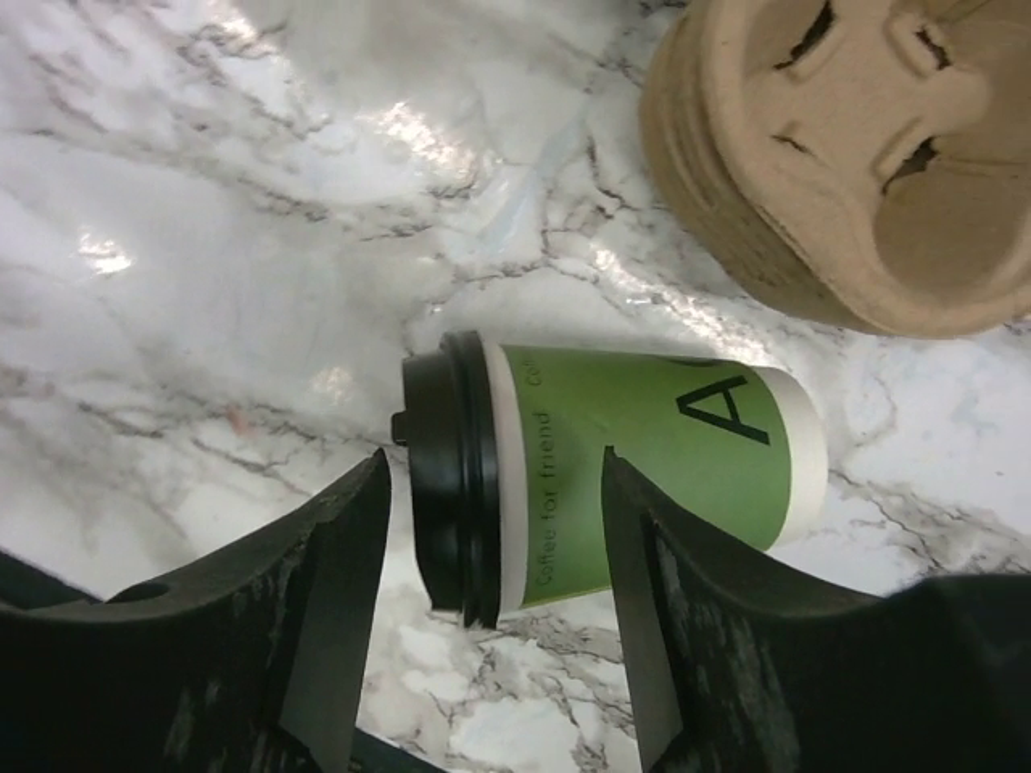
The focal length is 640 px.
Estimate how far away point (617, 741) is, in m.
0.275
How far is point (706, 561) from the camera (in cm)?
8.4
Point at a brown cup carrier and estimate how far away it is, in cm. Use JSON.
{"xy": [840, 145], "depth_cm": 17.3}
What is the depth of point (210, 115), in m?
0.210
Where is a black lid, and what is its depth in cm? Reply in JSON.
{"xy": [445, 425], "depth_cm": 15.5}
